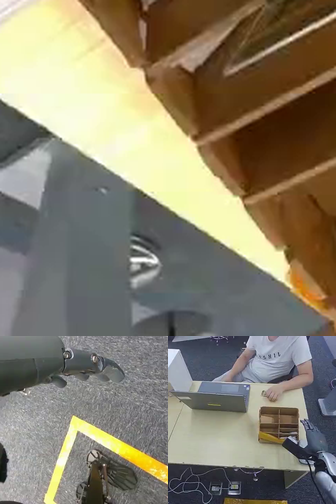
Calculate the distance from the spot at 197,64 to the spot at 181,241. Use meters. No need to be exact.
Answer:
around 1.8 m
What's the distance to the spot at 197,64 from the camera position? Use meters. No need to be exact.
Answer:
around 0.2 m
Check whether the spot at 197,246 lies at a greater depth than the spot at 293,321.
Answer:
nope
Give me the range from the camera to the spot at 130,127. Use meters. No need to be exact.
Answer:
around 0.3 m
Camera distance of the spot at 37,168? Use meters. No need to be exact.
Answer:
around 1.5 m
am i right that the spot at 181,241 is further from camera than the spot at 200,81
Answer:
yep
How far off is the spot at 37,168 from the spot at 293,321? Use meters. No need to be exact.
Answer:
around 1.4 m
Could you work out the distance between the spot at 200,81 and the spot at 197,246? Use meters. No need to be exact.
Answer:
around 1.8 m
